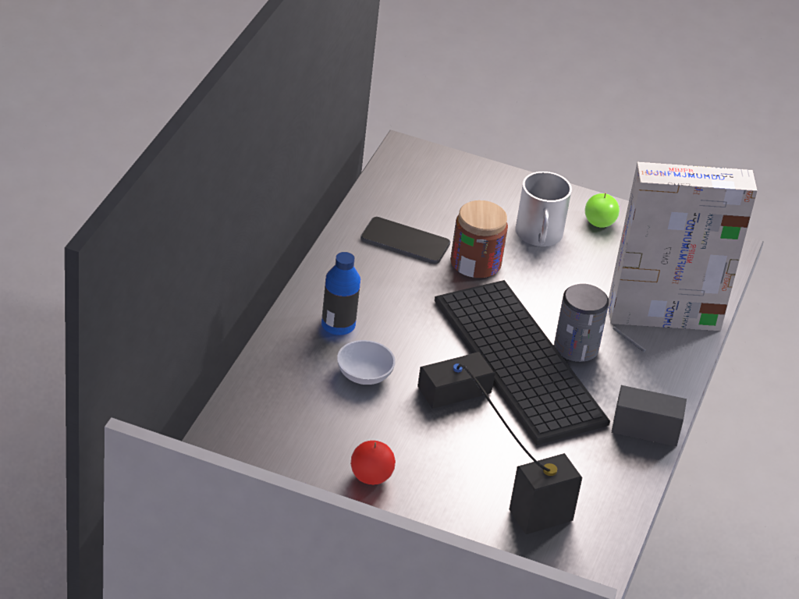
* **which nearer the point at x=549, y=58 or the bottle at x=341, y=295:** the bottle at x=341, y=295
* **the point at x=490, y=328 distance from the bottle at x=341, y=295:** 0.26 meters
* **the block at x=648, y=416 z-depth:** 3.24 meters
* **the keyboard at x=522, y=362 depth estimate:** 3.36 meters
